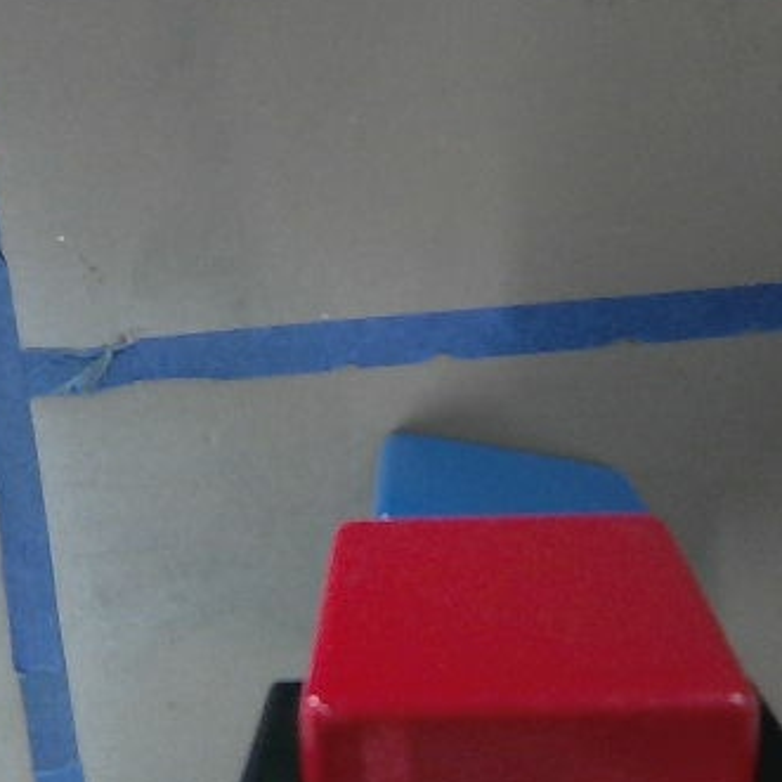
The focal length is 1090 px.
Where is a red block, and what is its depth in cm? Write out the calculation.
Pixel: (530, 707)
Edges: (303, 712), (757, 712)
Apparent span = 757 - 303 = 454 px
Actual span: about 5.1 cm
Depth = focal length * actual span / apparent span = 1090 * 5.1 / 454 = 12.2 cm
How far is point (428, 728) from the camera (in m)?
0.12
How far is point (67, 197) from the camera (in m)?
0.21
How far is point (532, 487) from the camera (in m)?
0.21
